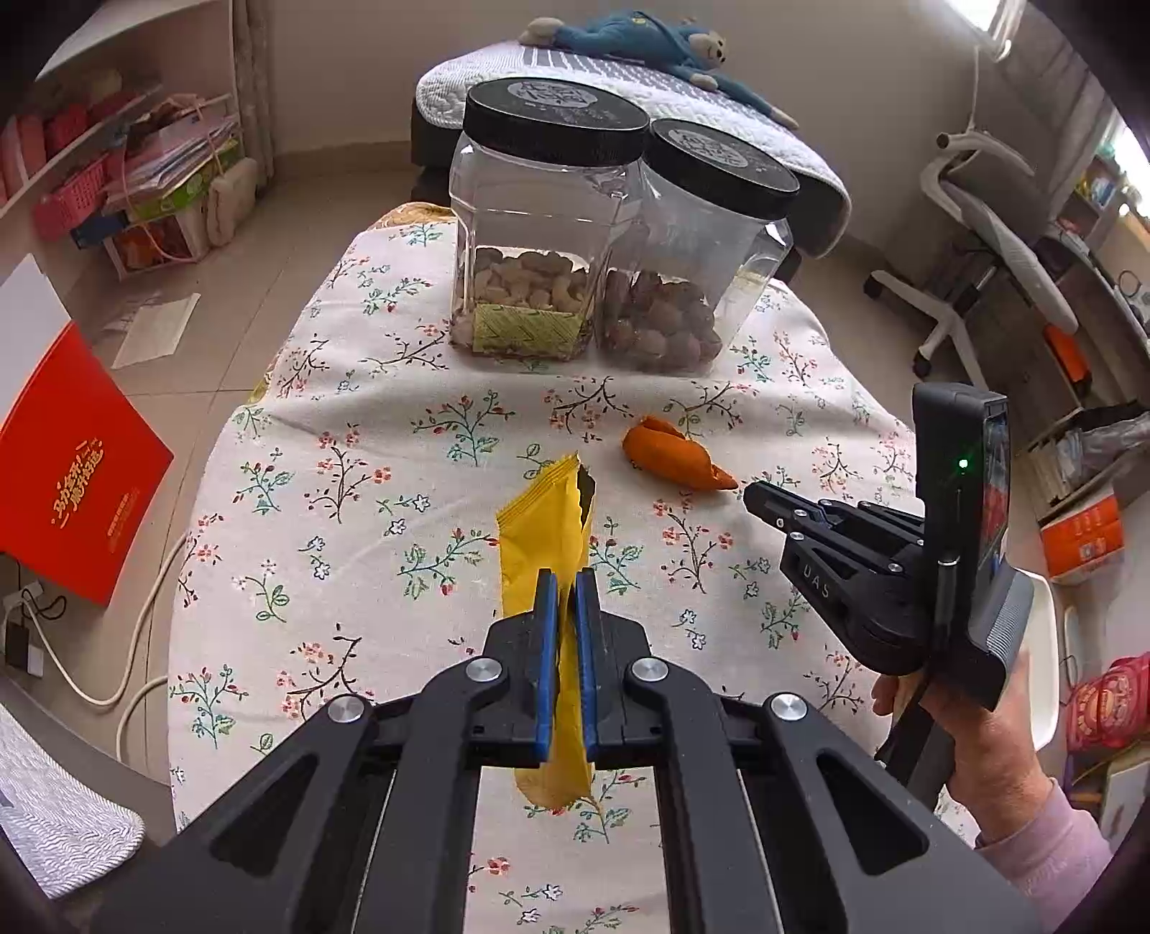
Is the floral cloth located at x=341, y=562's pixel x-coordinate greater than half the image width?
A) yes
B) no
B
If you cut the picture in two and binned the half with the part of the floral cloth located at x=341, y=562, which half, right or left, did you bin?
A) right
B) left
B
